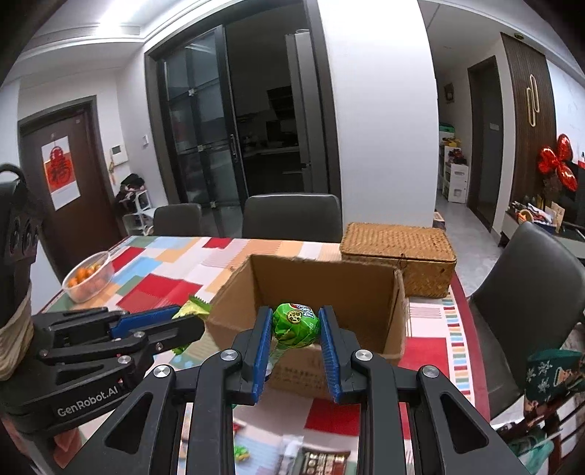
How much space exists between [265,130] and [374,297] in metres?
3.503

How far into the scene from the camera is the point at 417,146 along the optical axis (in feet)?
3.481

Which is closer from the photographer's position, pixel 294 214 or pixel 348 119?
pixel 294 214

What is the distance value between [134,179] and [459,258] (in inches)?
125.53

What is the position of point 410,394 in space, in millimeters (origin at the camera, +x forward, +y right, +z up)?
(57, 41, -54)

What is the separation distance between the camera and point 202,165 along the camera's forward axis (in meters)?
1.724

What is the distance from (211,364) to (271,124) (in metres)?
3.643

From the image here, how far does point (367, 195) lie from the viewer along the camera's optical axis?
130.3 cm

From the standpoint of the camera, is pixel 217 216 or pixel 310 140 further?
pixel 217 216

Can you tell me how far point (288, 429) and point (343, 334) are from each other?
258 millimetres

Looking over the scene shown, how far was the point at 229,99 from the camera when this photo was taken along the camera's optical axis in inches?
53.87

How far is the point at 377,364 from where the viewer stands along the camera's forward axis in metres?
0.068

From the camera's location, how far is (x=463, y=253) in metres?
1.690

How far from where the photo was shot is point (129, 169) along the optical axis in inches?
73.93

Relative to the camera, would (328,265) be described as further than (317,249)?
No

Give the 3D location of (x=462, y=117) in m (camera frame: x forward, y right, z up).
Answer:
(2.339, 2.547, 1.883)

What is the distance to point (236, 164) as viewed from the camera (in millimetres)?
1592
